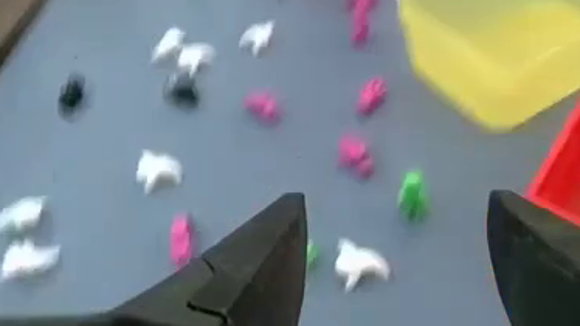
side shift to align with the white curved trinket @ (359, 263) = left: 5 millimetres
jaw tips to the yellow bin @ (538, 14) forward along the gripper's pointing direction = 374 millimetres
fingertip aim correction toward the yellow bin = right: 162 millimetres / up: 2 millimetres
forward distance from fingertips along the tool axis to the white curved trinket @ (359, 263) = 158 millimetres
